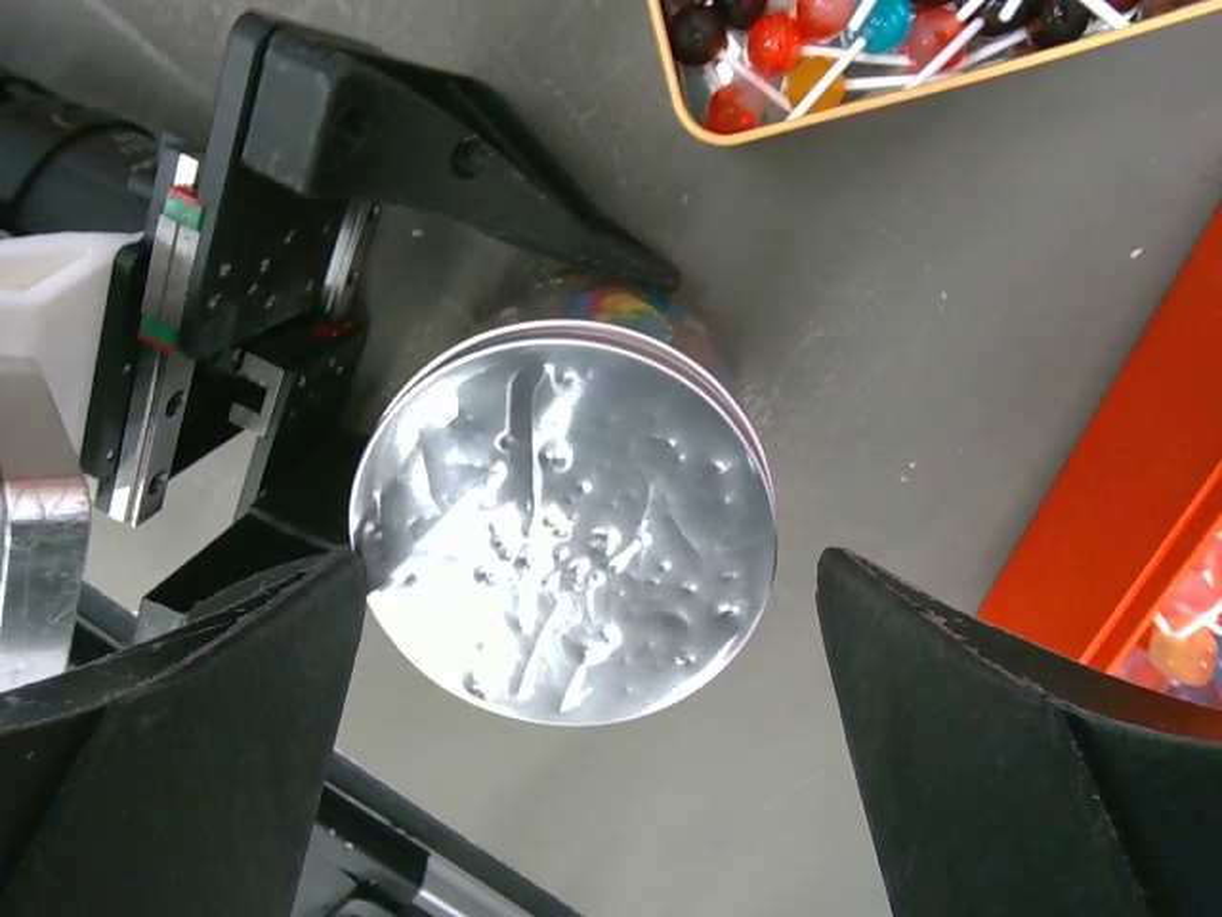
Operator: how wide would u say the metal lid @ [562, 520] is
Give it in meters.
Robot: Roughly 0.083 meters.
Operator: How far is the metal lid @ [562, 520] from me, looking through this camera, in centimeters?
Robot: Roughly 14.2 centimeters.
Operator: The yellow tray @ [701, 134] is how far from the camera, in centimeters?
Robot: Roughly 16.0 centimeters.
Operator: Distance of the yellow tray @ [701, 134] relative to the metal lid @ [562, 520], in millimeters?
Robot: Roughly 88 millimeters.
